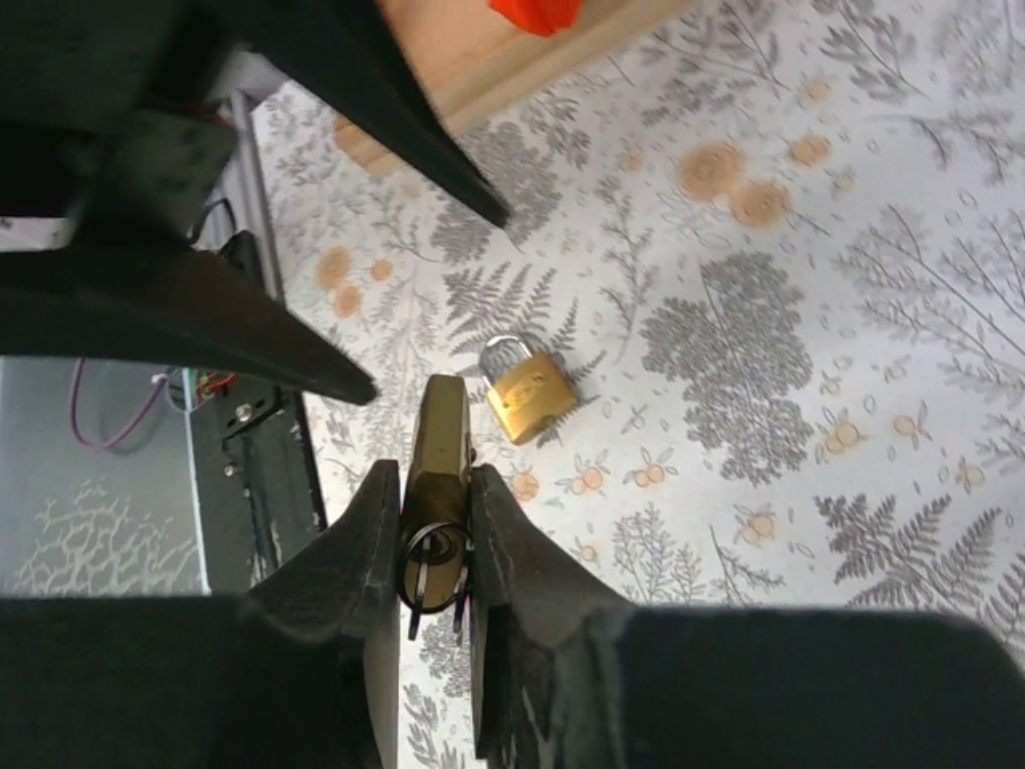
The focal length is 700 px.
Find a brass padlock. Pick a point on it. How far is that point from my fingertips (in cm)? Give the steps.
Where the fingertips would meet: pixel (439, 478), depth ~ 14.9 cm
Brass padlock: pixel (529, 393), depth ~ 42.2 cm
Forward = object depth - fingertip depth = 42.2 - 14.9 = 27.3 cm
Right of the fingertips ~ 5.3 cm
Down from the fingertips ~ -1.8 cm
Distance = sqrt(forward**2 + right**2 + down**2) = sqrt(27.3**2 + 5.3**2 + (-1.8)**2) = 27.9 cm
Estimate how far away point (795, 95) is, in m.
0.399
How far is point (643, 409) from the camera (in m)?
0.397
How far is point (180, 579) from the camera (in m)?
0.573
